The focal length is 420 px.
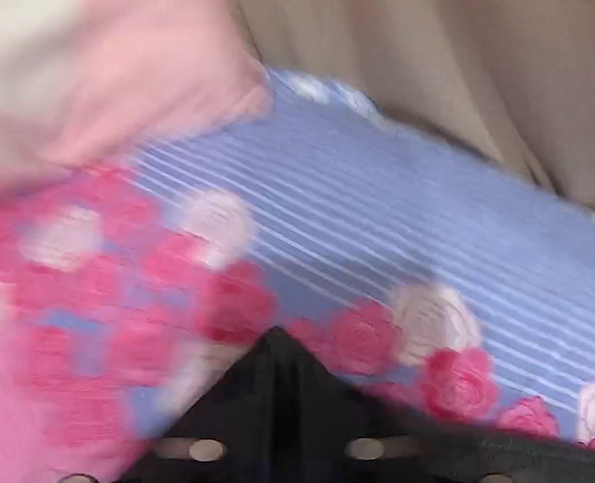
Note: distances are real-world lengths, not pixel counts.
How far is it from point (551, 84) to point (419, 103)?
87mm

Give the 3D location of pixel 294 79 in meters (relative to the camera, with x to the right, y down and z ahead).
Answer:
(-0.001, -0.110, 0.272)

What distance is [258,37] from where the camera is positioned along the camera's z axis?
0.254m

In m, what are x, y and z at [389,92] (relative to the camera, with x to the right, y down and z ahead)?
(0.056, -0.091, 0.240)

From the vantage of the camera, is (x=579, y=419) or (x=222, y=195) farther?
(x=222, y=195)

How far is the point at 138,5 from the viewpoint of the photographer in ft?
0.561

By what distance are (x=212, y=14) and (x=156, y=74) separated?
0.145 feet

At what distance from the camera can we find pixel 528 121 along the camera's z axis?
18.5 centimetres

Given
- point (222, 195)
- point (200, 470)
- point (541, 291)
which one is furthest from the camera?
point (222, 195)

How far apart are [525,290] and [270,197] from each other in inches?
5.09

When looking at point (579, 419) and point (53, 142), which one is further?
point (53, 142)

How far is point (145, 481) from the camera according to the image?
0.063 meters

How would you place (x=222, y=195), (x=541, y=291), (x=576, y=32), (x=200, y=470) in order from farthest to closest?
(x=222, y=195)
(x=541, y=291)
(x=576, y=32)
(x=200, y=470)

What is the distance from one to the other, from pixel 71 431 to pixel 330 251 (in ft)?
0.429

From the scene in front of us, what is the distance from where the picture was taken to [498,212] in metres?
0.200

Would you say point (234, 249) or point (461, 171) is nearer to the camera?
point (234, 249)

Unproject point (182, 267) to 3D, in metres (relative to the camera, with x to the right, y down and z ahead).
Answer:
(-0.050, 0.011, 0.177)

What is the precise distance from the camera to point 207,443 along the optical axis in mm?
76

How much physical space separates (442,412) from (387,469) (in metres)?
0.080

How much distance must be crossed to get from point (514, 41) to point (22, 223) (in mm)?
261

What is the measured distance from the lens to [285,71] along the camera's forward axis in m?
0.272

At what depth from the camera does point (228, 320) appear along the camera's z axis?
16.1 centimetres

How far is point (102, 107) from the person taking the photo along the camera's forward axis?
7.63 inches
